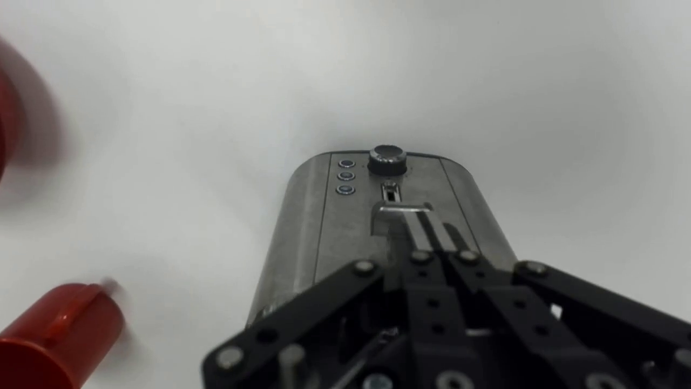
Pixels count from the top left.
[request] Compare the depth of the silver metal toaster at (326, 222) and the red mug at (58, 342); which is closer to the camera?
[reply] The silver metal toaster.
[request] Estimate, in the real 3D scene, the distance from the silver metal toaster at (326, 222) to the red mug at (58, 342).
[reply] ~26.6 cm.
